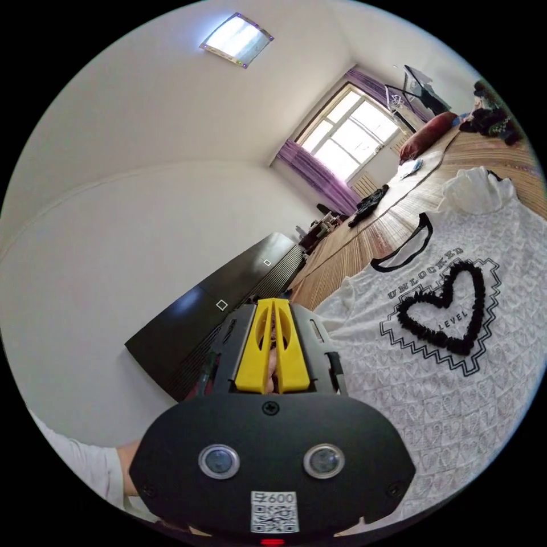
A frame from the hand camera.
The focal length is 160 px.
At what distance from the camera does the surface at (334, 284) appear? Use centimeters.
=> Somewhere near 99.0 centimeters.
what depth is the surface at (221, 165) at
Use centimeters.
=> Depth: 387.4 centimeters.
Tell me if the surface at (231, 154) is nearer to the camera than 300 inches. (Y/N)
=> Y
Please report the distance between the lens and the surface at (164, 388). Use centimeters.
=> The surface at (164, 388) sits about 121.9 centimeters away.
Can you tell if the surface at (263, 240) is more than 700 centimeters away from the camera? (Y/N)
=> N
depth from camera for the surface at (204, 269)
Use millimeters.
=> About 2210 millimeters from the camera.
